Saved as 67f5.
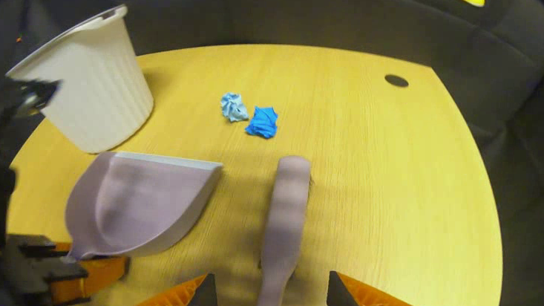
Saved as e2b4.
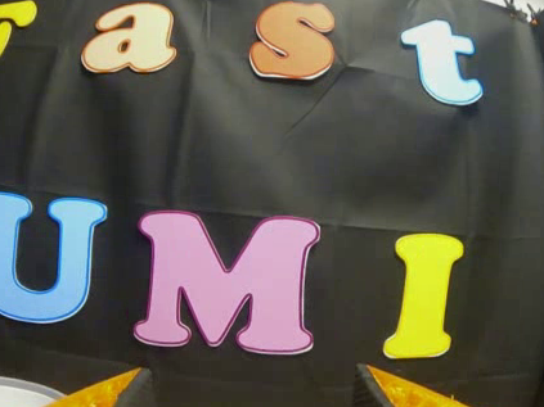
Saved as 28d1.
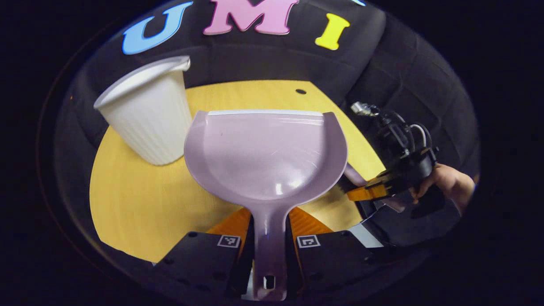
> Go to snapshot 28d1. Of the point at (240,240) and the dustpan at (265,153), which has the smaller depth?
The point at (240,240).
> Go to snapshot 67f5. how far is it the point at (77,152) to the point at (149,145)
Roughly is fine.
Approximately 184 mm.
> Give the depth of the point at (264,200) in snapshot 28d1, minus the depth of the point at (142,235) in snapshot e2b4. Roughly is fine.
-601 mm.
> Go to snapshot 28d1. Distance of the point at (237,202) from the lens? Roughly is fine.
Approximately 123 mm.
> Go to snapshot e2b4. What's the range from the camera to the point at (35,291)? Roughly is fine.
Approximately 688 mm.
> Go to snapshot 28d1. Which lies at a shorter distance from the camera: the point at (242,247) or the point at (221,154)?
The point at (242,247).
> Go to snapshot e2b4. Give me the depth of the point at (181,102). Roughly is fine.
Approximately 803 mm.
